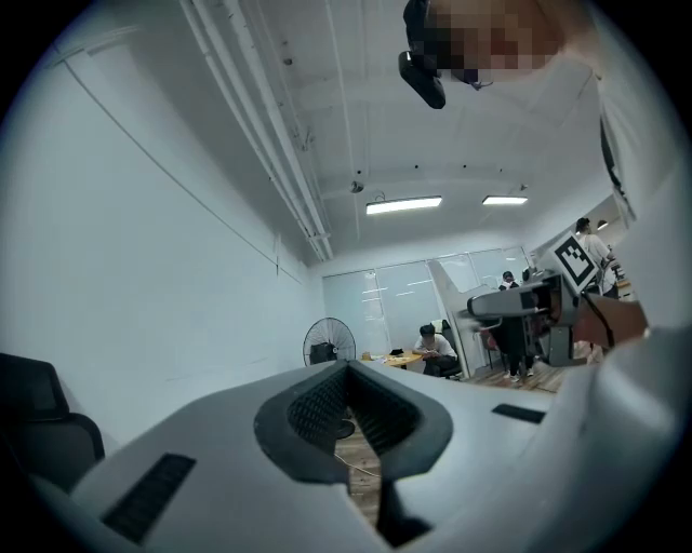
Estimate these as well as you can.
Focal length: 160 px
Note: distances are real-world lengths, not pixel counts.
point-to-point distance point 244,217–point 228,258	0.52 metres
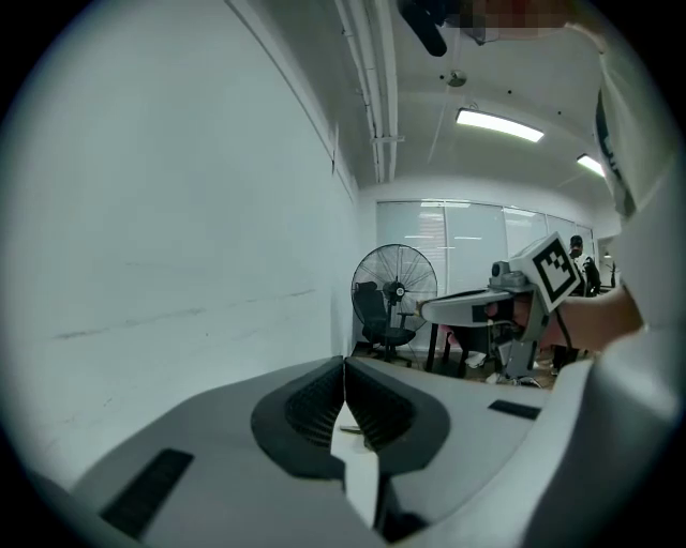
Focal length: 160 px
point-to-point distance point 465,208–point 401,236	1.18 metres
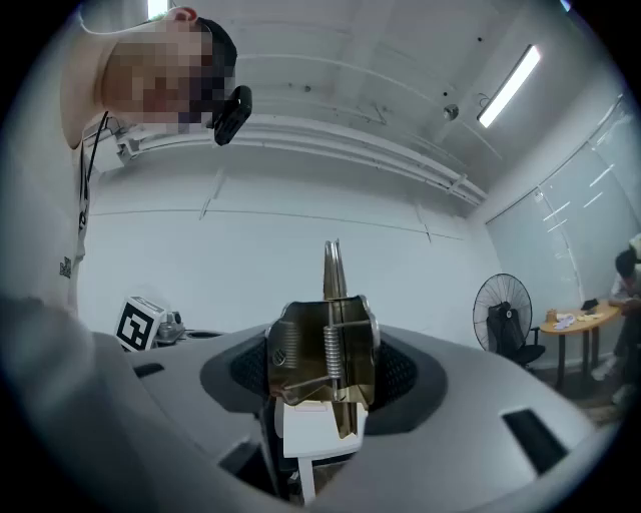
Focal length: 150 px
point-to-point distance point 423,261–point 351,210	0.96 metres
